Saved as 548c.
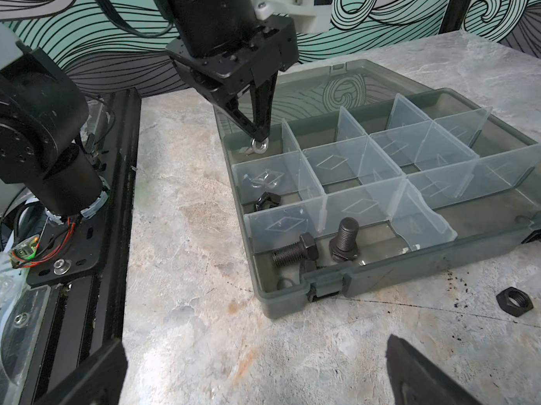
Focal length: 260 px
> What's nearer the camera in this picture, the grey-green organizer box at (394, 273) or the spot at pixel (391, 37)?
grey-green organizer box at (394, 273)
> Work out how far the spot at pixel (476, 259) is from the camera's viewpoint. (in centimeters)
23.7
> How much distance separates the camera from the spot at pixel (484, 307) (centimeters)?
22.2
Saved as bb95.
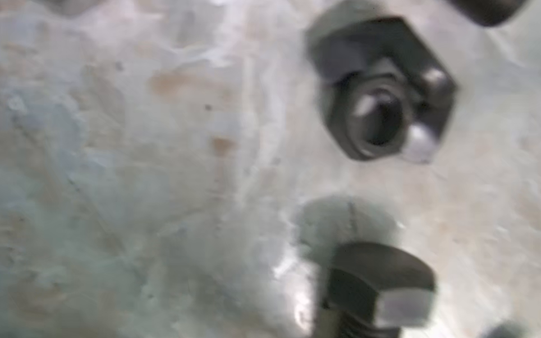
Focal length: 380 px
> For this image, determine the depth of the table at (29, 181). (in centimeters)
8.2
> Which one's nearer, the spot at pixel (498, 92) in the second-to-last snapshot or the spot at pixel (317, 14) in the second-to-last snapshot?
spot at pixel (317, 14) in the second-to-last snapshot
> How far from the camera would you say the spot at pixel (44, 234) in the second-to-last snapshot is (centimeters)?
26.6
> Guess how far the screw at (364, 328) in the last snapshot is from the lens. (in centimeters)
8.7
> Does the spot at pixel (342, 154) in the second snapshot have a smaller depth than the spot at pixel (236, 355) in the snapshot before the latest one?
Yes.
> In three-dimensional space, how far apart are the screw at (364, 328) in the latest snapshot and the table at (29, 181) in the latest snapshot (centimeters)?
8.2
